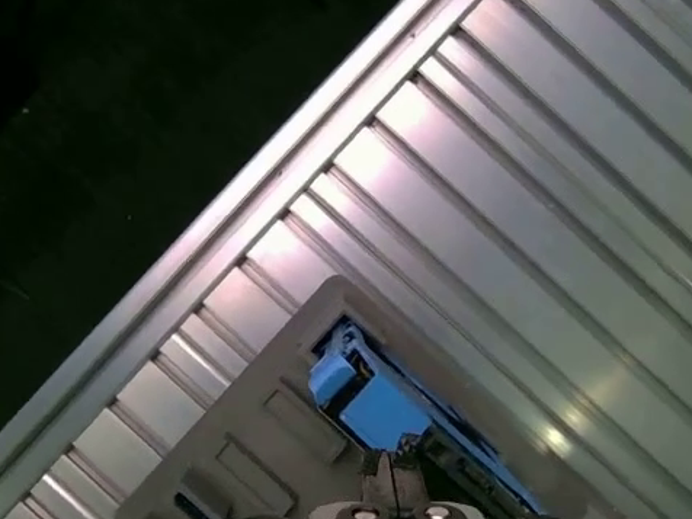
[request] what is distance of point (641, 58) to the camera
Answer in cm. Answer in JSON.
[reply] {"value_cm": 35.8}
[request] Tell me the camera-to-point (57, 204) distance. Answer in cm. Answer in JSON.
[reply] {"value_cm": 115.5}
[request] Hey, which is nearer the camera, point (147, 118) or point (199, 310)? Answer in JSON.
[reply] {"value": "point (199, 310)"}
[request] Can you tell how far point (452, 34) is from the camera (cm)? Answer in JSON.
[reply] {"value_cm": 36.1}
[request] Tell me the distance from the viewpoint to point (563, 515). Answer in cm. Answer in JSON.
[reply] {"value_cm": 35.8}
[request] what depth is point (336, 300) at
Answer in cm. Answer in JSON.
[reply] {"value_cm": 34.8}
